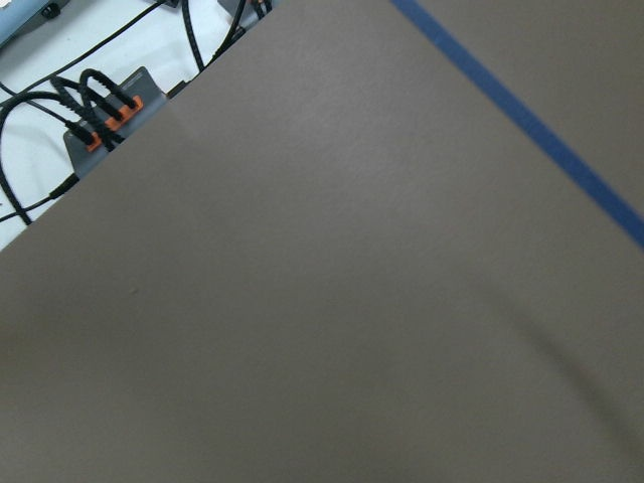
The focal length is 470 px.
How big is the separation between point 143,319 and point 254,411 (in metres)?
0.080

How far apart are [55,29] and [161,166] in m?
0.289

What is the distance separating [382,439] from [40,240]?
228 millimetres

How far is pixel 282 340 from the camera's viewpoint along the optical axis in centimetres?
23.9

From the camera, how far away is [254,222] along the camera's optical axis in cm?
25.5

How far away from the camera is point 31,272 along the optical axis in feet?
0.913

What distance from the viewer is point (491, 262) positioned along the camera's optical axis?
8.84 inches

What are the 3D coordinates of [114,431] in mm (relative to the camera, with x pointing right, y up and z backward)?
(-112, -103, -249)

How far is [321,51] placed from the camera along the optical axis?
0.871 feet

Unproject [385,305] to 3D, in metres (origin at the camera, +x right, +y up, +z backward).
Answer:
(0.031, -0.033, -0.231)

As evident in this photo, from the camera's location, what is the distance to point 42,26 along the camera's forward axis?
453mm

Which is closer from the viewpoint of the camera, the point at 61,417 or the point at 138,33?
the point at 61,417

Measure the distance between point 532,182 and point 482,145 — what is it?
3.1 cm

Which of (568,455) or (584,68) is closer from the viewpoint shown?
(568,455)

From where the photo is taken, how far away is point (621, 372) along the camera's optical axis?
0.669 ft

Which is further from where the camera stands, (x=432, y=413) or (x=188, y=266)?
(x=188, y=266)

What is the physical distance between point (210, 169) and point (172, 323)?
89 mm

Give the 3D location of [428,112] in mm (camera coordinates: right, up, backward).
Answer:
(55, 67, -246)

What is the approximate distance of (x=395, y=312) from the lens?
23.0 cm

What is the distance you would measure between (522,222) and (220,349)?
16.6 centimetres

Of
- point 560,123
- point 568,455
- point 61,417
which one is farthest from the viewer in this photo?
point 61,417

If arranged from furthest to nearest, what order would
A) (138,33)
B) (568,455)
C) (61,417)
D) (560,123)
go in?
1. (138,33)
2. (61,417)
3. (560,123)
4. (568,455)

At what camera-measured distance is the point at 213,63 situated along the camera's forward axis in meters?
0.280
